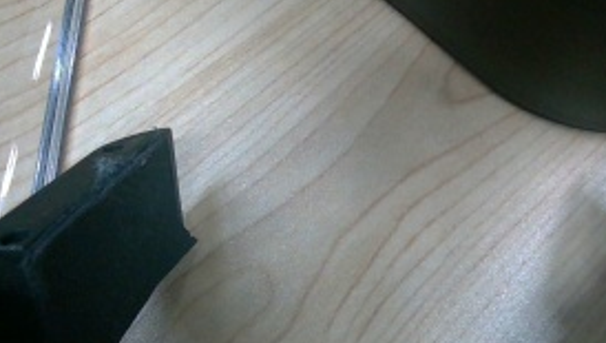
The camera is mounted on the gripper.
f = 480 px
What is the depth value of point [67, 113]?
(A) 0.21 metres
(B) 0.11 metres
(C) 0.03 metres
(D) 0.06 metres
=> B
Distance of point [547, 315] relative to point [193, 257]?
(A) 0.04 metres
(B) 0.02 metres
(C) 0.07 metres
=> C
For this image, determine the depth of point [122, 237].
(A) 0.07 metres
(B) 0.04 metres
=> A
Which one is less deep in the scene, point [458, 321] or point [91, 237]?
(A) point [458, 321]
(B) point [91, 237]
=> B
